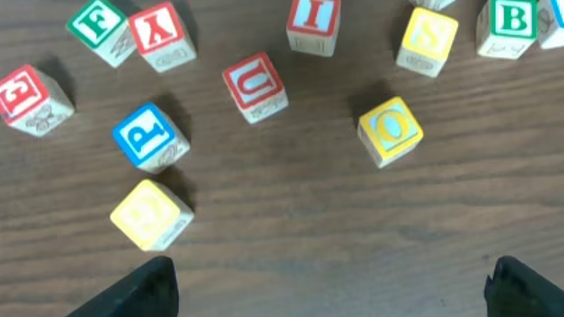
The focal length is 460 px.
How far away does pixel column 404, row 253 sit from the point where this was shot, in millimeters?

280

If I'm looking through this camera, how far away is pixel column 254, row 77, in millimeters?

281

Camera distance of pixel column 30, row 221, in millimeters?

310

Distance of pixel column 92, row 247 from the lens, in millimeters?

303

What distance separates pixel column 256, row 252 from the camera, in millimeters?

291

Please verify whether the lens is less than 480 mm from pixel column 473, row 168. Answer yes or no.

Yes

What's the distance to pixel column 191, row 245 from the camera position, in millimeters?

296

